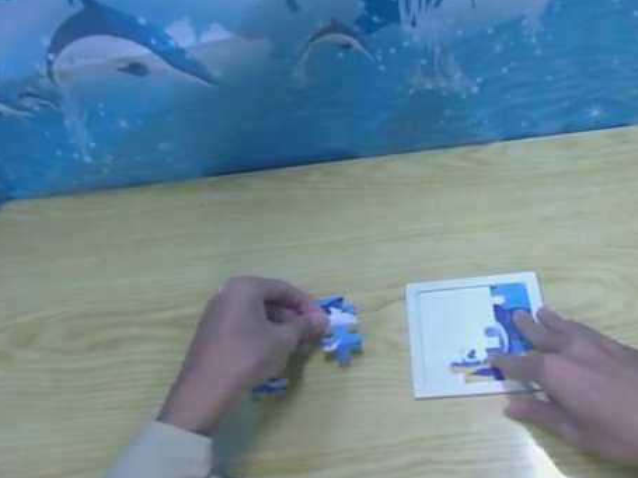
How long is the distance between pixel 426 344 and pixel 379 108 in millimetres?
250

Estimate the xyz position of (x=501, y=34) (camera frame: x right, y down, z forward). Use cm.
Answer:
(16.0, -19.7, 55.9)

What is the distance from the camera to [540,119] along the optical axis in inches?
25.12

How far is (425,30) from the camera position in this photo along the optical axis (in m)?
0.544

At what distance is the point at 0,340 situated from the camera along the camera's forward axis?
648mm

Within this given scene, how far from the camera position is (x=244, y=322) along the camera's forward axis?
473 mm

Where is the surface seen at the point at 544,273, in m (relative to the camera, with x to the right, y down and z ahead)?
(0.189, 0.032, 0.551)

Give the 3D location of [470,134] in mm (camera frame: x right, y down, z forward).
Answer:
(150, -115, 644)

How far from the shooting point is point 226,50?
0.556 meters

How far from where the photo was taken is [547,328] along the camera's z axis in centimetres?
50.0

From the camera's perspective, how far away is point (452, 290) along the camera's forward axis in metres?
0.557

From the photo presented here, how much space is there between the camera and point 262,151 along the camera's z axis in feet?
2.292

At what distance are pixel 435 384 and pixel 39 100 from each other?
1.565 ft

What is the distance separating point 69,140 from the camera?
68.3 centimetres
